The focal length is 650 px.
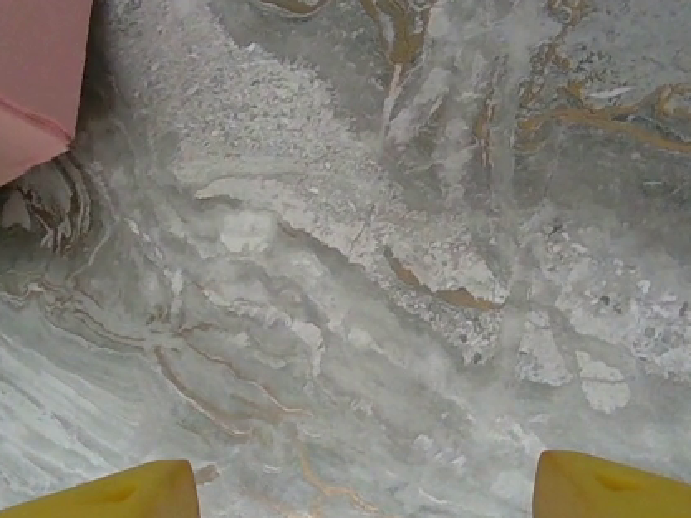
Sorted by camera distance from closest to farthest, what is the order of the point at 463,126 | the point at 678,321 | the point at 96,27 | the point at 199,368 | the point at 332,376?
the point at 678,321 → the point at 463,126 → the point at 332,376 → the point at 199,368 → the point at 96,27

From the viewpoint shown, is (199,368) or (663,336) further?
(199,368)

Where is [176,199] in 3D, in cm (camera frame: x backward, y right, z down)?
(-24.4, -6.3, -2.2)

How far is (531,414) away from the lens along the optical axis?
17.7 centimetres

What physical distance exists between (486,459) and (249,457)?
85 millimetres

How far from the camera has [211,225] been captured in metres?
0.23

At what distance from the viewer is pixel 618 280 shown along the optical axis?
0.17m

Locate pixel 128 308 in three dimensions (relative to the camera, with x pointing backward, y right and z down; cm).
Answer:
(-25.7, -8.5, 2.0)

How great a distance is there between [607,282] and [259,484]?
5.24 inches

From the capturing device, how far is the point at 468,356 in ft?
0.61

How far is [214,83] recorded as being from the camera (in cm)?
23.5

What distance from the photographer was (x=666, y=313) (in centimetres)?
16.0

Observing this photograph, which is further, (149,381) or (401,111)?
(149,381)

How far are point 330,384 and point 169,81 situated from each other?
0.13m

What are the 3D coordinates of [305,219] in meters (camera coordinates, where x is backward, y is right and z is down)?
(-0.215, -0.013, -0.013)

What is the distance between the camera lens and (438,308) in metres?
0.19

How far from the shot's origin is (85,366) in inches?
10.59

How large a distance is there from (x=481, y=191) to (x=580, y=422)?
0.224 ft

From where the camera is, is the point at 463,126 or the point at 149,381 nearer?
the point at 463,126

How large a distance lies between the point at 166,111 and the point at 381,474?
6.05 inches

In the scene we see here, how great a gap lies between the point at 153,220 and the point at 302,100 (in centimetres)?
7.9

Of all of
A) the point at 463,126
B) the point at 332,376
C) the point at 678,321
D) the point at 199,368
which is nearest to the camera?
the point at 678,321

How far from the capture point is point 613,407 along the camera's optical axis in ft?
0.55
